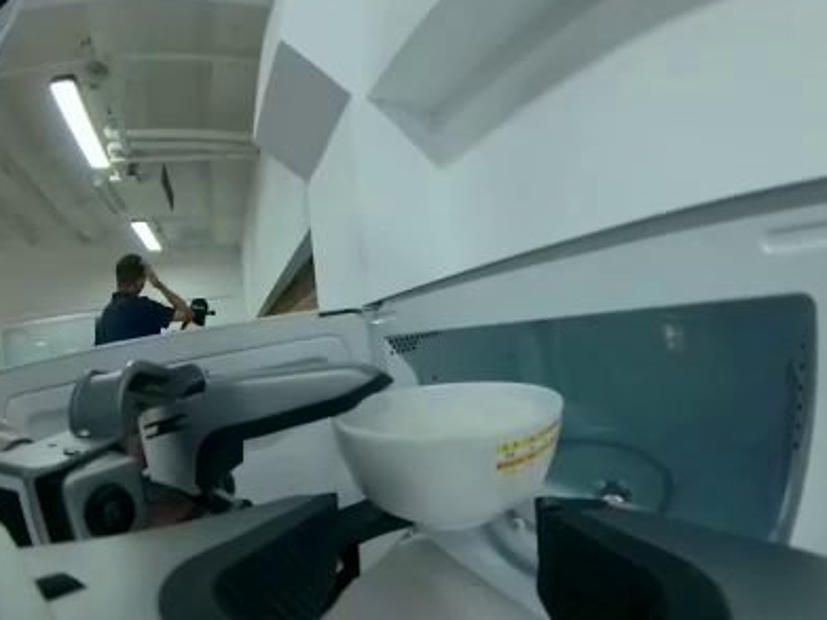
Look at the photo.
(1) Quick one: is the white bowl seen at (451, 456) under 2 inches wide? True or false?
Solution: false
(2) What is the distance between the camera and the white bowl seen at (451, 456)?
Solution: 3.7 inches
